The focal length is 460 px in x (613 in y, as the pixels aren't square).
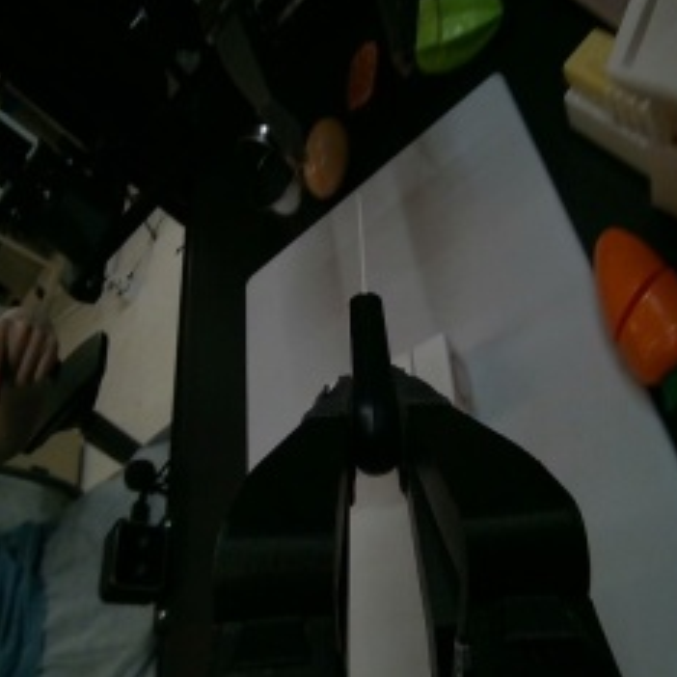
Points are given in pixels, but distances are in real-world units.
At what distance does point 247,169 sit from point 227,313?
112 mm

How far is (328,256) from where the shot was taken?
40.1 cm

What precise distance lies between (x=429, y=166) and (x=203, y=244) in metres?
0.309

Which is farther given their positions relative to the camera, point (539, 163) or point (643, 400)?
point (539, 163)

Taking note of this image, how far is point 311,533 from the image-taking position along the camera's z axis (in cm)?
7.4

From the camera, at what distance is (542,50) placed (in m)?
0.321

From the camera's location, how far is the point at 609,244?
0.746ft

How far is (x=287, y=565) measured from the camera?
0.072 metres

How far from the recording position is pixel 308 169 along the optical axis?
407mm

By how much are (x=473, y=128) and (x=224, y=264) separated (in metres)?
0.291

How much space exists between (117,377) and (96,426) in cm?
127.5

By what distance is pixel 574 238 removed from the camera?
0.859 ft

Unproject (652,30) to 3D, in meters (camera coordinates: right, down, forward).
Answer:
(0.115, -0.084, 0.161)

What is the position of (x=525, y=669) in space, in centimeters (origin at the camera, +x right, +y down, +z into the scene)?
(2.7, 3.6, 6.5)

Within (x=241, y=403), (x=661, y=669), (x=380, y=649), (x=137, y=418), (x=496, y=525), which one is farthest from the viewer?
(x=137, y=418)

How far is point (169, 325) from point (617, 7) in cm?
180.2

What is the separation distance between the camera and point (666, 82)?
156 millimetres

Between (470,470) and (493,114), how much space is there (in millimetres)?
298

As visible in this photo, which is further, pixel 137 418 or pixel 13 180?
pixel 137 418

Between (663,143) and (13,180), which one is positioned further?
(13,180)

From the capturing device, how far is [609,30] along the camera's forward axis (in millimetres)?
286

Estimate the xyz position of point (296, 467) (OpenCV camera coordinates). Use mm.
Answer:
(-8, 19, 91)

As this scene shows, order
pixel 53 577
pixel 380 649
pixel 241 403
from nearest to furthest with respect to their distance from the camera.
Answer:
pixel 380 649 < pixel 241 403 < pixel 53 577
